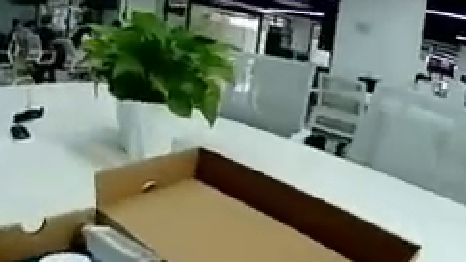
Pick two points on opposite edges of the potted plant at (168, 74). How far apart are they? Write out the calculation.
Actual size ≈ 27.6 cm
Edges: (116, 98), (228, 48)
Apparent size = √((228 − 116)² + (98 − 48)²) = 123 px
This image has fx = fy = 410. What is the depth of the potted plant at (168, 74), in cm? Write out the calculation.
Distance = focal length × actual size ÷ apparent size = 410 × 27.6 ÷ 123 = 92.0 cm
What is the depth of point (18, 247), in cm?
38.3
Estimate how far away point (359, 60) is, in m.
4.918
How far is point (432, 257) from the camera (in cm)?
59.5
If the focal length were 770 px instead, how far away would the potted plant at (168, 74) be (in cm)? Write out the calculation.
Distance = focal length × actual size ÷ apparent size = 770 × 27.6 ÷ 123 = 172.8 cm
